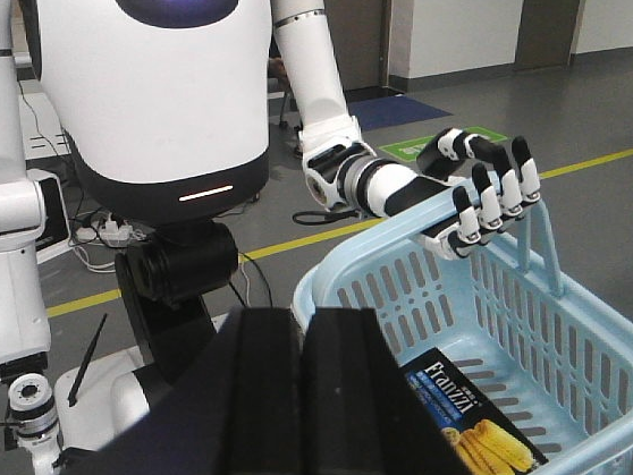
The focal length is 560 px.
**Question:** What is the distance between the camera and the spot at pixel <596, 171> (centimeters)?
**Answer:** ~297.9 cm.

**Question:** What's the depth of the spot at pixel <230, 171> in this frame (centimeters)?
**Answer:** ~75.6 cm.

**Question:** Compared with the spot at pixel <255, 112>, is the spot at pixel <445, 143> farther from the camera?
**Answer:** No.

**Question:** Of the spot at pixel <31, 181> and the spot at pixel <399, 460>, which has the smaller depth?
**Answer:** The spot at pixel <399, 460>.

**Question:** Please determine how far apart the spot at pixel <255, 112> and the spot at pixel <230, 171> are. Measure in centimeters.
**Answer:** ~8.9 cm.

